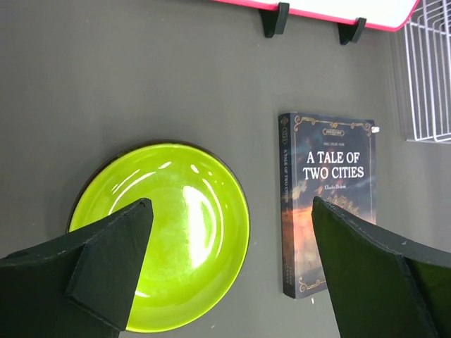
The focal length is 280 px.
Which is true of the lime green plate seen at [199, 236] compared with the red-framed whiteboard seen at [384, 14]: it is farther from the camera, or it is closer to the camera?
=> closer
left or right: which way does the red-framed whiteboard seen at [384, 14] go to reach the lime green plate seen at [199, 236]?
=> left
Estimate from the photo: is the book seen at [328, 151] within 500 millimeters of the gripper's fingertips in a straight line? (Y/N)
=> Y
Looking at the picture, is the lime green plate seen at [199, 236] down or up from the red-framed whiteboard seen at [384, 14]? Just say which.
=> down
